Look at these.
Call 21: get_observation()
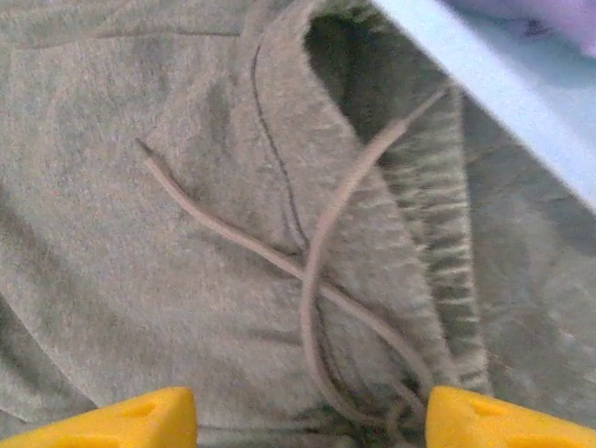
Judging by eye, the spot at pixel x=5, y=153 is 29 centimeters from the camera.
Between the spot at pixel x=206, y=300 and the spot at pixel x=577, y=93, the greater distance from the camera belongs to the spot at pixel x=206, y=300.
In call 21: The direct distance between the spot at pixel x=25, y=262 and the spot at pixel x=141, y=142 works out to 12 centimeters.
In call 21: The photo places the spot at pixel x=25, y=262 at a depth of 29 centimeters.
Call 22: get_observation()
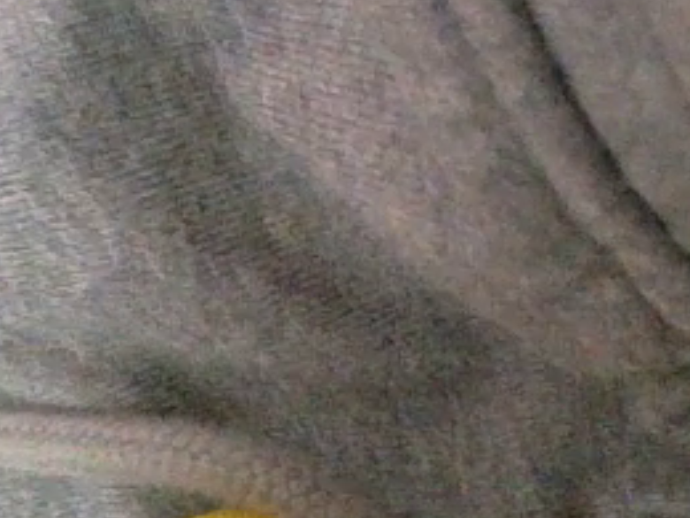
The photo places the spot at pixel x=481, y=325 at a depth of 10 centimeters.
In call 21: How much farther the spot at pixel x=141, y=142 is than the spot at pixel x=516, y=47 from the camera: 7 centimeters.
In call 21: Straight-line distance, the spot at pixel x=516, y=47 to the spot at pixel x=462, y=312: 11 centimeters.
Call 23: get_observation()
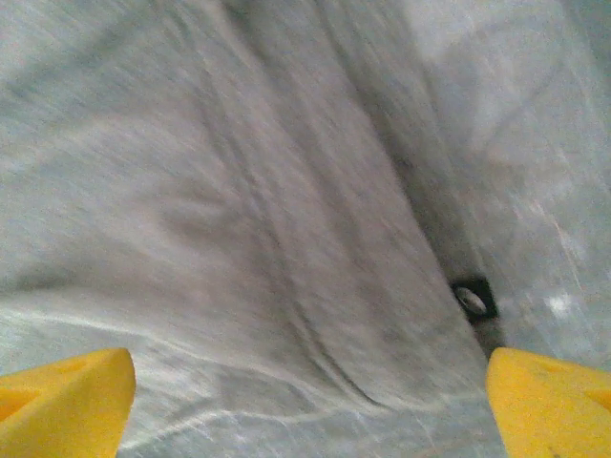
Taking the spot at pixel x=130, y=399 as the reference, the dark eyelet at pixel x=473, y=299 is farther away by 6 centimeters.
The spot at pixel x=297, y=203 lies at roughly 16 centimeters from the camera.
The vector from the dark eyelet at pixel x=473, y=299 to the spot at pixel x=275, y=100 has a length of 11 centimeters.
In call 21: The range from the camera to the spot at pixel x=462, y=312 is 20 centimeters.
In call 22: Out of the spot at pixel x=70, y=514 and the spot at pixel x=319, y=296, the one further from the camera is the spot at pixel x=70, y=514.
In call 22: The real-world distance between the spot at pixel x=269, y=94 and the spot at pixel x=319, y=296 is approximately 2 centimeters.
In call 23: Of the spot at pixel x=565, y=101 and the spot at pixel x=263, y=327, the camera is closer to the spot at pixel x=565, y=101.
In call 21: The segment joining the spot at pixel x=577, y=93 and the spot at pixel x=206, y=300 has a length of 19 centimeters.
